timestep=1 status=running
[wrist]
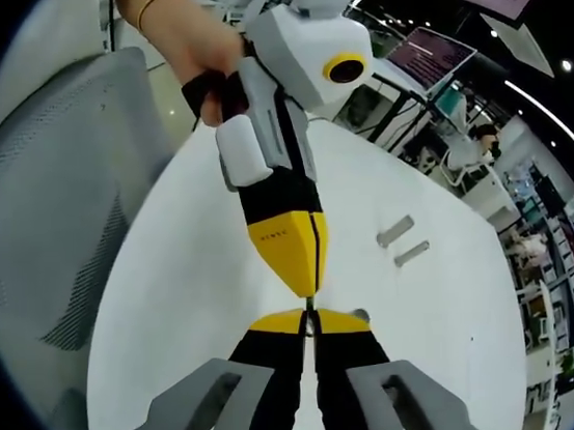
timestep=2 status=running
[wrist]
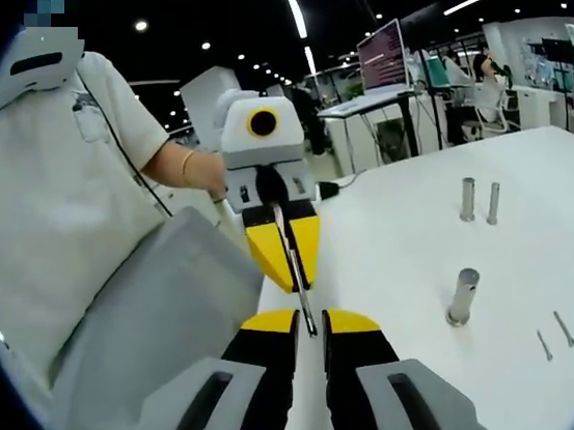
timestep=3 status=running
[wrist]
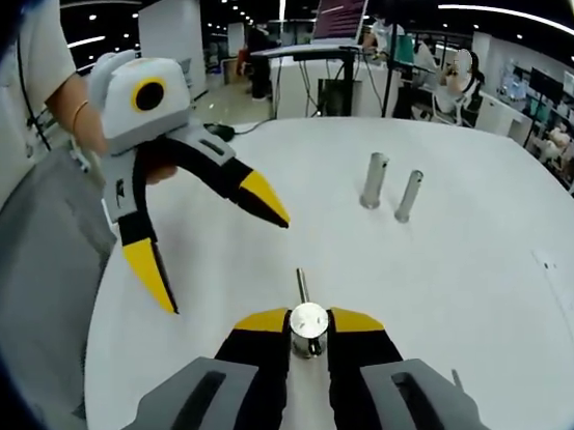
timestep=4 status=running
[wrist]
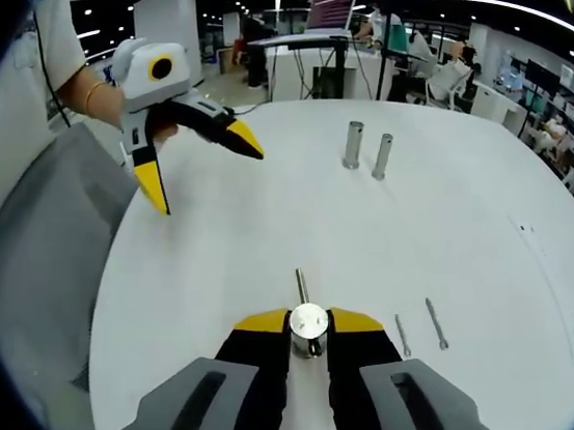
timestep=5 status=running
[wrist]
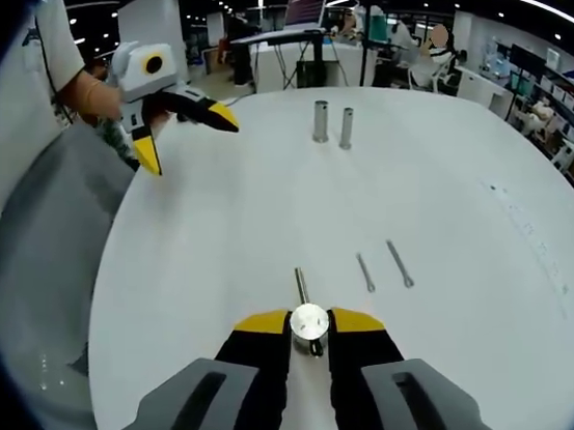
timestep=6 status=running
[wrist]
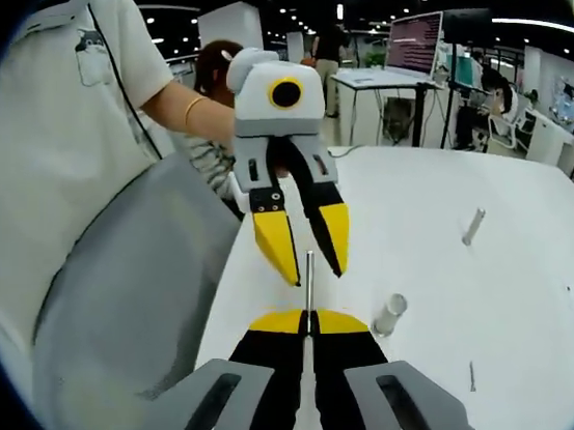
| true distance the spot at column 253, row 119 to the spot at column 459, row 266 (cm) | 30.7 |
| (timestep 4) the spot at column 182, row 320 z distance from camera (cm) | 15.9 |
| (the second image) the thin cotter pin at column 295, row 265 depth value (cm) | 12.2 |
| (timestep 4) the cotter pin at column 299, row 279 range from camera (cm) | 18.1 |
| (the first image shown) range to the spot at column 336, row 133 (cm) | 46.3 |
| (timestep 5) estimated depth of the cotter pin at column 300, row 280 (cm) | 17.8 |
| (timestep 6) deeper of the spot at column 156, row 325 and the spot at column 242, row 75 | spot at column 156, row 325 |
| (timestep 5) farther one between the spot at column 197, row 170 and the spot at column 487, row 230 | spot at column 197, row 170 |
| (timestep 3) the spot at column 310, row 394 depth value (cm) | 11.4 |
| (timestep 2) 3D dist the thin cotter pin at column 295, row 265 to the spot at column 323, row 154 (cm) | 370.7 |
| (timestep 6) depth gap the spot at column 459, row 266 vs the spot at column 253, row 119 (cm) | 6.3 |
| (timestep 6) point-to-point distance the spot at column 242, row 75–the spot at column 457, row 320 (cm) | 33.4 |
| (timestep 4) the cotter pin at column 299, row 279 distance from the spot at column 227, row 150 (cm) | 24.9 |
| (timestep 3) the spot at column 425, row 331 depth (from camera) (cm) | 13.4 |
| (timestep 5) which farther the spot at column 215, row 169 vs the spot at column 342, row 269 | spot at column 215, row 169 |
